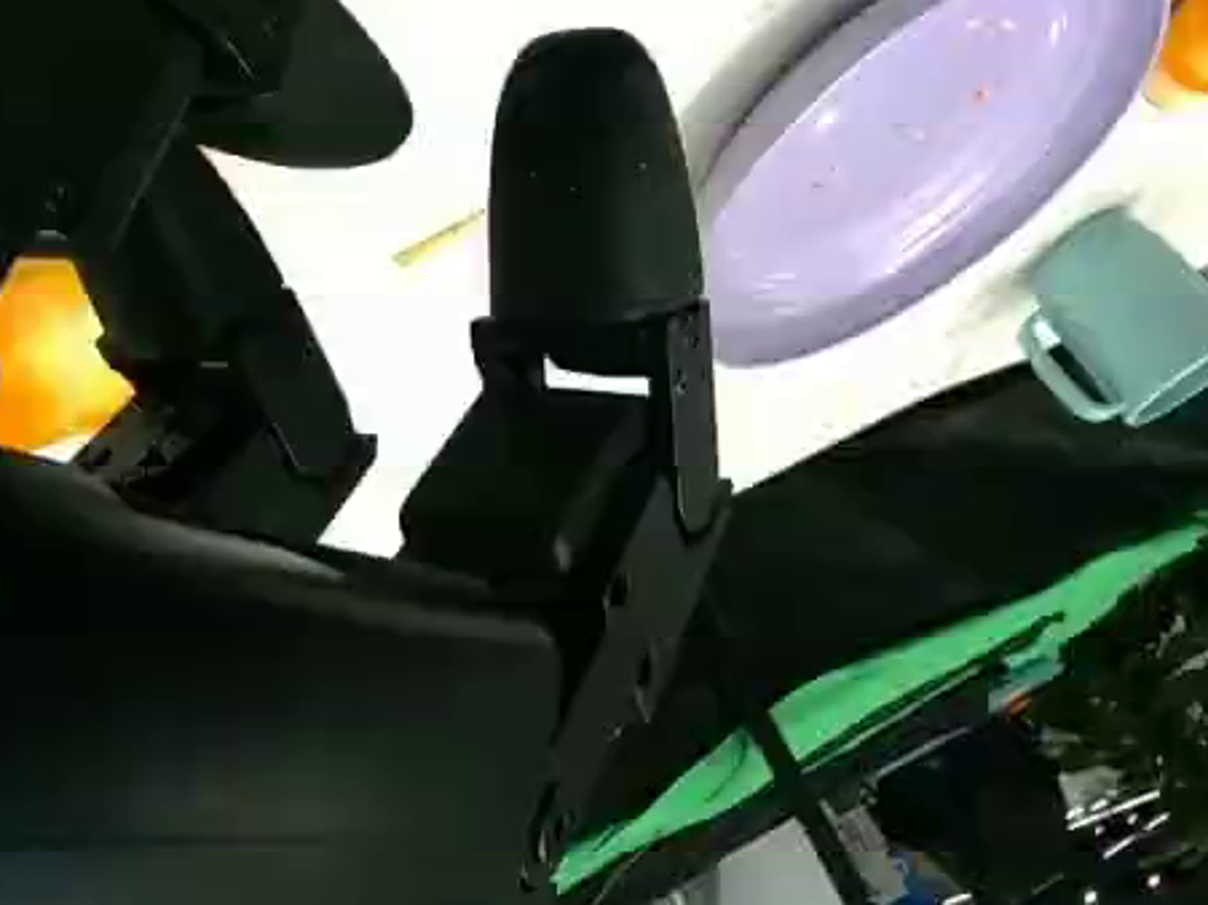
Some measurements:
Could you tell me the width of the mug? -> 105 mm
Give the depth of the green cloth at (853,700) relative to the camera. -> 1026 mm
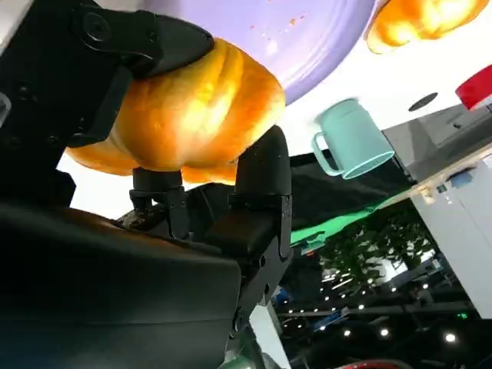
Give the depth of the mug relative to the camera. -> 397 mm
